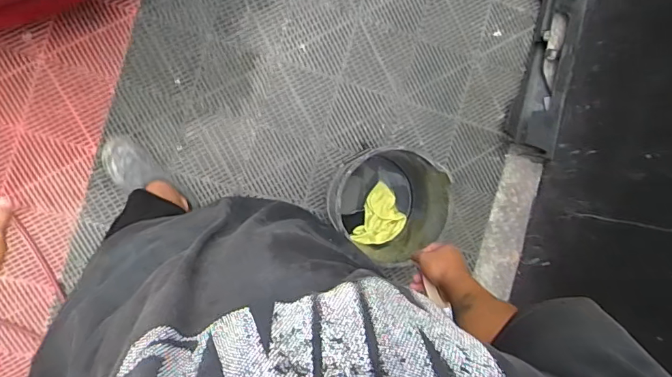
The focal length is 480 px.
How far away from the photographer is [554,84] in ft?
5.185

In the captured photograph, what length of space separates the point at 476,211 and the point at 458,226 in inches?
3.35

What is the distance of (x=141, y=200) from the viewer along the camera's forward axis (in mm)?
825

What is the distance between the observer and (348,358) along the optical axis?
0.984ft

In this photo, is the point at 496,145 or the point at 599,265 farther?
the point at 496,145

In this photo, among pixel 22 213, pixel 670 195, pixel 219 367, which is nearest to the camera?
pixel 219 367

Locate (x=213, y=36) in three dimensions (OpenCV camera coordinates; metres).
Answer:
(-0.353, -0.439, 1.387)

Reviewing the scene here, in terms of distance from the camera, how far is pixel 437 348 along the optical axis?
0.307 metres

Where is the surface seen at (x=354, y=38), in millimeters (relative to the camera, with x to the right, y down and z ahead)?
(55, -458, 1468)

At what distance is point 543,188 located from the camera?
5.258 feet

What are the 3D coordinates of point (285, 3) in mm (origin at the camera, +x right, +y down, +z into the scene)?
(-148, -546, 1420)

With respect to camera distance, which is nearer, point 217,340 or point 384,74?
point 217,340

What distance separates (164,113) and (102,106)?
0.539 ft

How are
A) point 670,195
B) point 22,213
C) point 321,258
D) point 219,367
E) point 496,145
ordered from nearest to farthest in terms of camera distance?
point 219,367 < point 321,258 < point 670,195 < point 22,213 < point 496,145

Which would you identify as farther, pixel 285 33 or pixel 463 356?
pixel 285 33

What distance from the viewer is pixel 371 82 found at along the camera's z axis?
1488mm

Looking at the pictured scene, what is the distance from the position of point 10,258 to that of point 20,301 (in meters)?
0.131

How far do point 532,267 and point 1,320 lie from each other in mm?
1594

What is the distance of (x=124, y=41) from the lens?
1331 millimetres

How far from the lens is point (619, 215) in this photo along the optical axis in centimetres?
128.1

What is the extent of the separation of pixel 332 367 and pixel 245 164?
1177 millimetres

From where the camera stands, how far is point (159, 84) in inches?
53.62

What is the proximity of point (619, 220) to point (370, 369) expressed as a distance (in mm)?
1237
